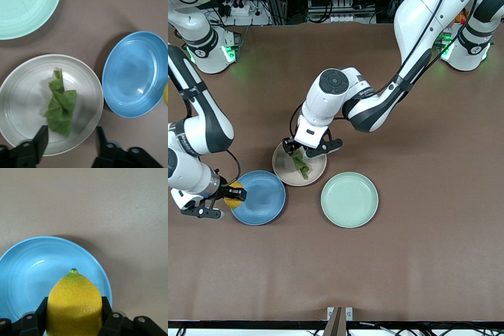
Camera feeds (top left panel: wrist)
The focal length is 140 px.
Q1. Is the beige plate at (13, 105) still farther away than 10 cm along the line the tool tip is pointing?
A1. No

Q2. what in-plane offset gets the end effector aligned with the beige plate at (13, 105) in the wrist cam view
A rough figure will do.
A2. Left by 11 cm, up by 2 cm

